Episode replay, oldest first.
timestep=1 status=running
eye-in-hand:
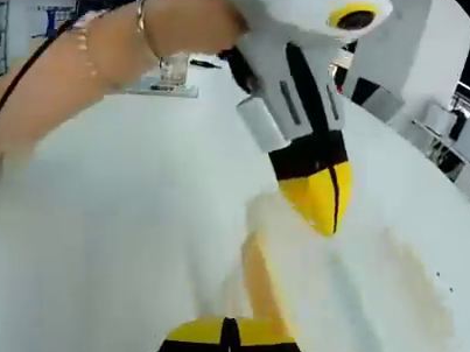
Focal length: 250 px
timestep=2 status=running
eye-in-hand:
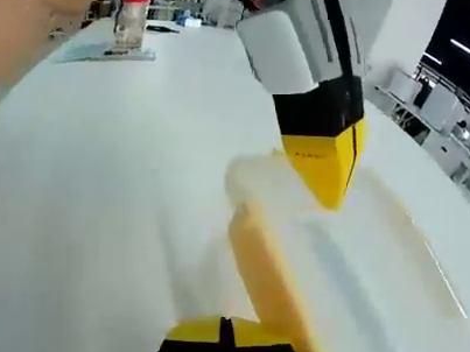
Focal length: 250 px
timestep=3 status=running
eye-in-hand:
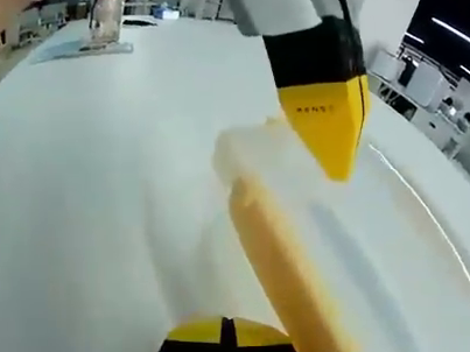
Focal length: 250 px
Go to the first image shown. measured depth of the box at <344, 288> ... 21.0 centimeters
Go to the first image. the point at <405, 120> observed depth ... 233.2 centimeters
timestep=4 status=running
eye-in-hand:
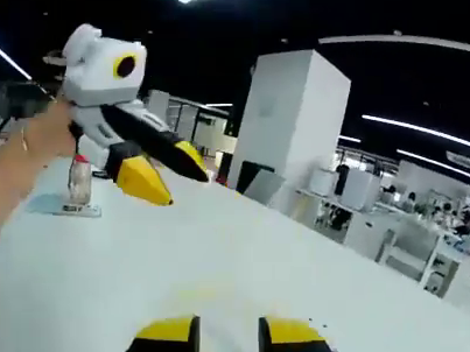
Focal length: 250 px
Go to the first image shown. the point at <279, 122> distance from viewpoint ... 12.7 centimeters
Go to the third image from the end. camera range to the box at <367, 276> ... 20.2 centimeters
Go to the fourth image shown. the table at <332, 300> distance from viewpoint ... 51.0 centimeters
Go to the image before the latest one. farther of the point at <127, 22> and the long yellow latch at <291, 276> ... the point at <127, 22>
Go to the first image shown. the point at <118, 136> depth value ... 37.0 centimeters
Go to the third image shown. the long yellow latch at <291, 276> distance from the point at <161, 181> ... 12.4 centimeters
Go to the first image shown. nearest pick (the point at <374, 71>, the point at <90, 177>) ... the point at <90, 177>
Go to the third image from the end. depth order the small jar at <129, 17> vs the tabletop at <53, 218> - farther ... the small jar
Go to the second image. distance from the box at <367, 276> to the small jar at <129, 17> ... 70.6 centimeters
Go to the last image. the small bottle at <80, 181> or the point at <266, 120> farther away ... the point at <266, 120>
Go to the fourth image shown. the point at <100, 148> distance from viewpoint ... 19.5 centimeters
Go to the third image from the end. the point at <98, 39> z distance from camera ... 63.8 centimeters
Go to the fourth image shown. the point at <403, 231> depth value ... 180.8 centimeters
